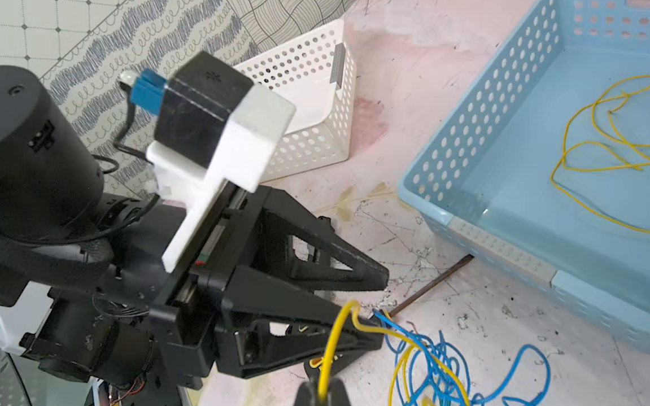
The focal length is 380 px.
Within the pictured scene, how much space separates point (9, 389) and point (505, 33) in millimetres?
894

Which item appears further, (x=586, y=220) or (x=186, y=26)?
(x=186, y=26)

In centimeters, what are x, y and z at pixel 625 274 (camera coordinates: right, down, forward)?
(23.2, 5.1, 30.2)

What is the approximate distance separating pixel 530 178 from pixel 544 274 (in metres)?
0.154

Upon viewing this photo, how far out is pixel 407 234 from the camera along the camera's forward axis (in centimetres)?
41.7

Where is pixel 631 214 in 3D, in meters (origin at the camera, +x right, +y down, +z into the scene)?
(0.253, 0.008, 0.321)

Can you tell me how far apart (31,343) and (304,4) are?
2.191 feet

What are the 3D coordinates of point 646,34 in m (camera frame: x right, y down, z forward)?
(0.316, -0.155, 0.374)

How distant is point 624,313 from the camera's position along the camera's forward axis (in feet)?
0.736

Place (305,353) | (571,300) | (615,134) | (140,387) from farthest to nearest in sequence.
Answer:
(140,387) → (615,134) → (571,300) → (305,353)

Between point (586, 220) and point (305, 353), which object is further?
point (586, 220)

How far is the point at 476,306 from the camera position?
34.6 cm

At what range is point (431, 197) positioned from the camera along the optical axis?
38.3cm

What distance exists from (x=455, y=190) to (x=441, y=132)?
7.2 centimetres

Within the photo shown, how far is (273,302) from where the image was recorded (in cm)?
17.5

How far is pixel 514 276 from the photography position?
33.0 centimetres

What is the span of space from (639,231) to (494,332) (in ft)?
0.447

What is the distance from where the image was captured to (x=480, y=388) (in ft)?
1.025

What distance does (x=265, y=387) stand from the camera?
1.321 feet

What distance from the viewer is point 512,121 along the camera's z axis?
421 mm

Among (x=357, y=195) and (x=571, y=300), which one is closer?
(x=571, y=300)

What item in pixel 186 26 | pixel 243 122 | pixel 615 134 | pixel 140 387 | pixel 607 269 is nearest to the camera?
pixel 243 122

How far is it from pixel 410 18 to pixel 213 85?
1.890 ft
